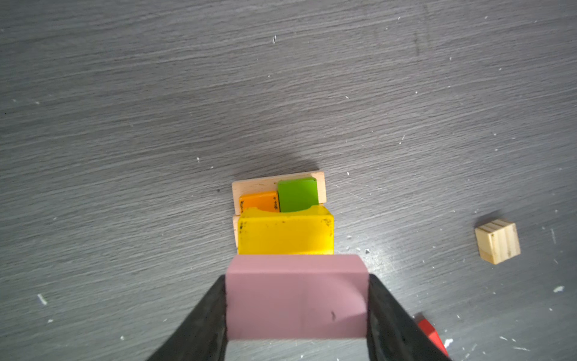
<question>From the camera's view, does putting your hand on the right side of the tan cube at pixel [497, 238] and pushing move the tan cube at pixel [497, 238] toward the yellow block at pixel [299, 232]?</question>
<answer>yes</answer>
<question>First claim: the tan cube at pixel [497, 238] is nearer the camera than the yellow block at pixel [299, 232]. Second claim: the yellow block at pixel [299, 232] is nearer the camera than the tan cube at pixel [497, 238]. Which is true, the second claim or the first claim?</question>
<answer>the second claim</answer>
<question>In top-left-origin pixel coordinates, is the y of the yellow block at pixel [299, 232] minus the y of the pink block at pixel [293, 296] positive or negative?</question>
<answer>negative</answer>
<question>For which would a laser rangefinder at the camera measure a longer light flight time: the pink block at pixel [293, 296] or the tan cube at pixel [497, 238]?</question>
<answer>the tan cube</answer>
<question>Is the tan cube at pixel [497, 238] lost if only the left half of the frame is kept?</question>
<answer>yes</answer>
